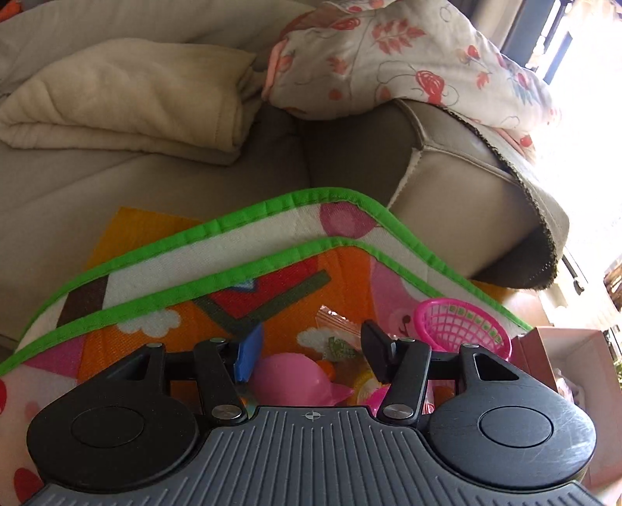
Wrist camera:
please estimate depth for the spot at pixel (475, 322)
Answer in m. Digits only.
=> 0.195
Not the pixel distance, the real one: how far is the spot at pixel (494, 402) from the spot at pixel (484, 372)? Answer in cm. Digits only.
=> 2.3
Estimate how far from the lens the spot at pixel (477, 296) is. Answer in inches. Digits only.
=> 10.5
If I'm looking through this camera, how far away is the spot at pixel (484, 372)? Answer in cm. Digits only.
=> 7.4
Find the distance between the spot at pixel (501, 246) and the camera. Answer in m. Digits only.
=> 0.268
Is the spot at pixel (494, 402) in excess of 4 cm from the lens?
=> yes
